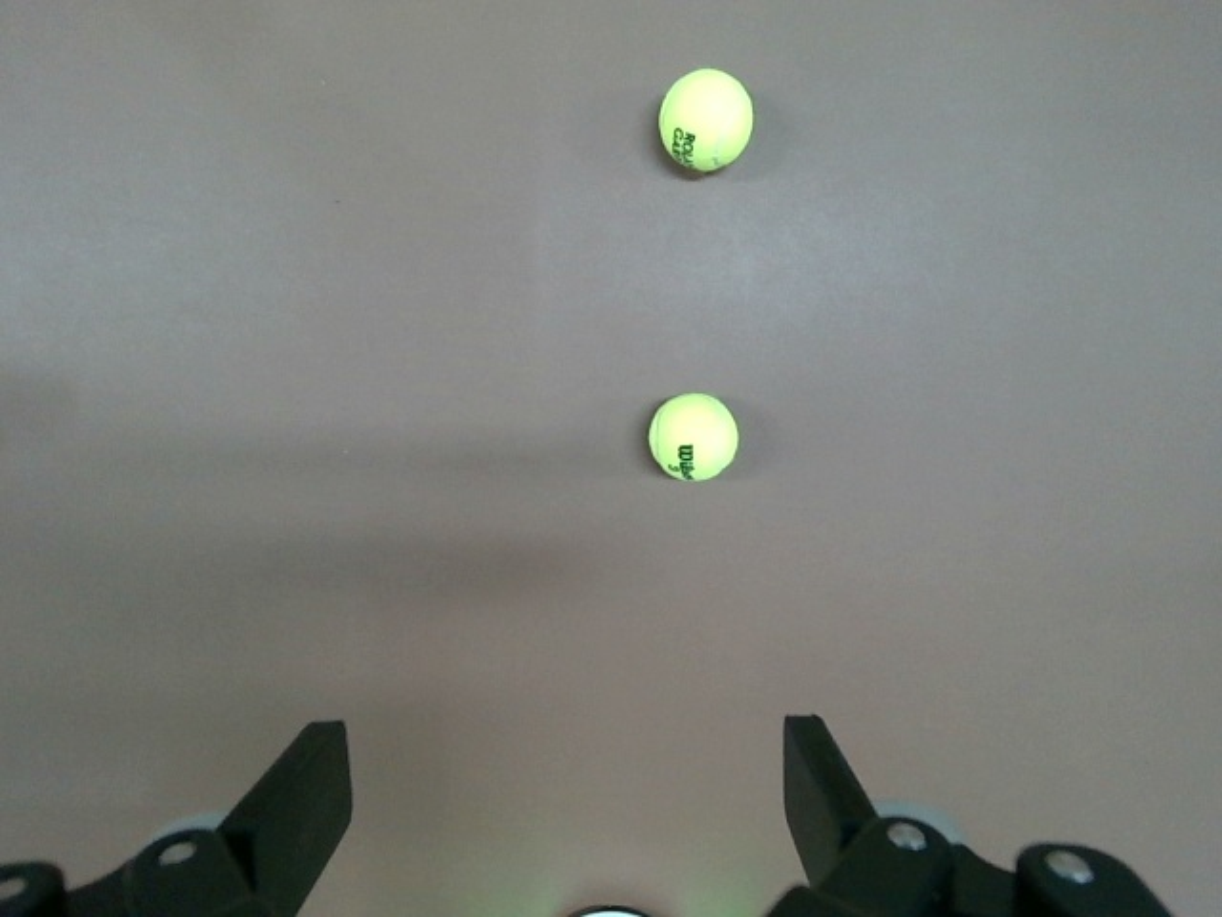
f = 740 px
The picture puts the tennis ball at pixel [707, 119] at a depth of 20.2 inches.
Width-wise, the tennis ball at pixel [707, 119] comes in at 2.6 inches.
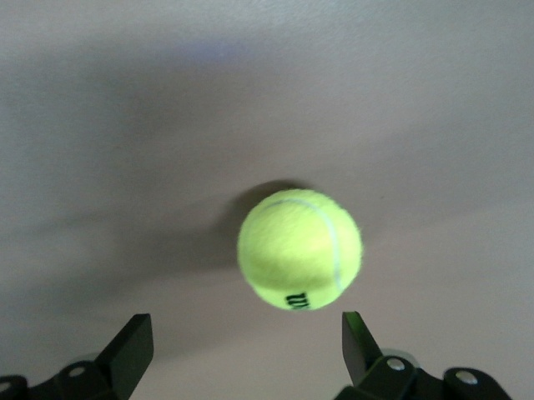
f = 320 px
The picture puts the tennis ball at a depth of 6.2 inches.
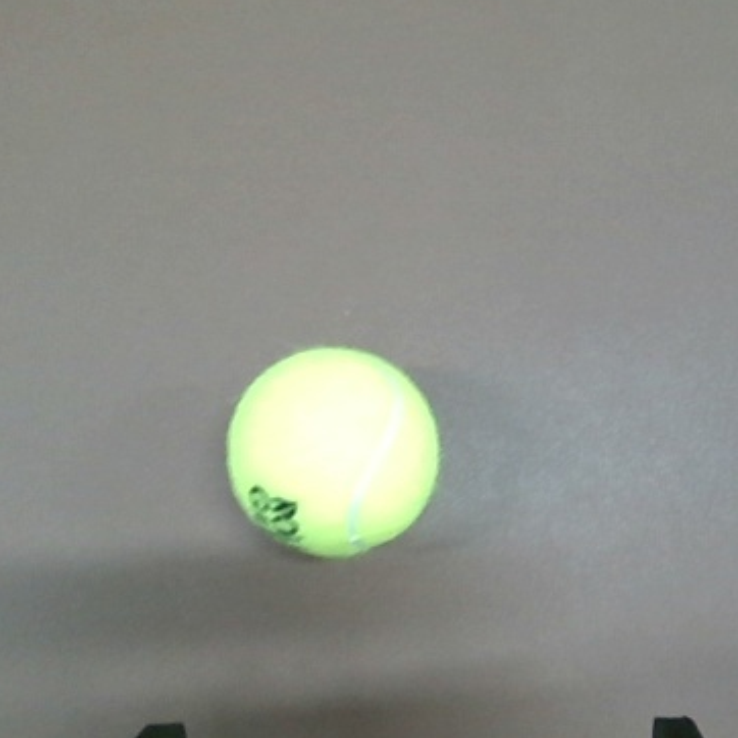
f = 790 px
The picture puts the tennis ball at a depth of 9.2 inches.
